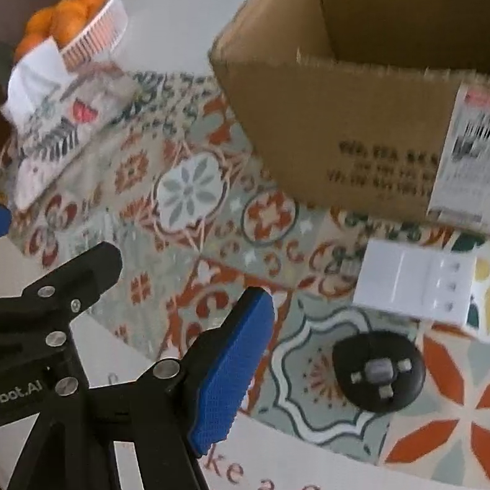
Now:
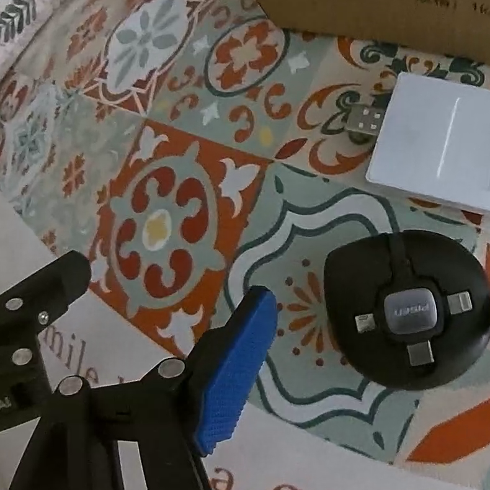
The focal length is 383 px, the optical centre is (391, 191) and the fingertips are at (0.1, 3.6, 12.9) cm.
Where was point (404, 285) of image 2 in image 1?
[375, 357]
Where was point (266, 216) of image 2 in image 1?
[293, 323]
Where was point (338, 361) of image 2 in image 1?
[341, 405]
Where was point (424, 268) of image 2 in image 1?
[386, 349]
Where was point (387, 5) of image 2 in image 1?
[359, 196]
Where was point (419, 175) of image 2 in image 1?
[382, 298]
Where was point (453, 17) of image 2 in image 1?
[398, 204]
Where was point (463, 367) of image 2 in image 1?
[411, 400]
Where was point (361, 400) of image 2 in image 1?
[355, 426]
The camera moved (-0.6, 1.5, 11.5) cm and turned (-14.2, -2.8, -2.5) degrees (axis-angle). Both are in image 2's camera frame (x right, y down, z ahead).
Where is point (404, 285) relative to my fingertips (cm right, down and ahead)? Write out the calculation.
Match in image 1: (375, 357)
Lens distortion: too large to triangulate
Depth by eye ≈ 11.6 cm
Right of the camera = (x - centre x) × depth / focal length = (404 - 391) × 11.6 / 383 = 0.4 cm
Down from the camera = (y - centre y) × depth / focal length = (285 - 191) × 11.6 / 383 = 2.8 cm
From the fingertips = (right, down, depth) - fingertips = (0.4, 2.8, 11.6) - (0.1, 3.6, 12.9) = (0.3, -0.8, -1.3) cm
Between the fingers? maybe
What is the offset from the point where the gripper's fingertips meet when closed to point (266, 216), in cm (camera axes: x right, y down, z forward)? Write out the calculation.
Match in image 1: (293, 323)
Lens distortion: too large to triangulate
Depth by eye ≈ 15.5 cm
Right of the camera ≈ -5.3 cm
Down from the camera ≈ 1.1 cm
From the fingertips = (right, down, depth) - fingertips = (-5.3, 1.1, 15.5) - (0.1, 3.6, 12.9) = (-5.4, -2.5, 2.6) cm
Between the fingers? no
